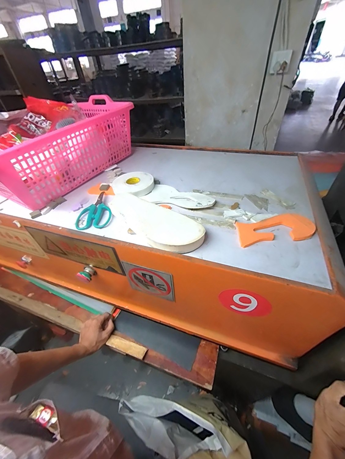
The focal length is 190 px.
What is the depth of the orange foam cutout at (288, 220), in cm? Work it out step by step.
Edge pixels: (238, 234), (315, 225)
Physical size: about 16.4 cm
Apparent size = sqrt((315 - 238)^2 + (234 - 225)^2) = 78 px
Distance = focal length * physical size / apparent size = 190 * 16.4 / 78 = 39.9 cm
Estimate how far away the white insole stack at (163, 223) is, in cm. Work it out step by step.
Edge pixels: (109, 205), (203, 242)
Physical size: about 22.8 cm
Apparent size = sqrt((203 - 109)^2 + (242 - 205)^2) = 101 px
Distance = focal length * physical size / apparent size = 190 * 22.8 / 101 = 42.9 cm
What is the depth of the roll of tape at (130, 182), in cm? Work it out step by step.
Edge pixels: (111, 184), (154, 184)
Physical size: about 12.8 cm
Apparent size = 154 - 111 = 43 px
Distance = focal length * physical size / apparent size = 190 * 12.8 / 43 = 56.6 cm
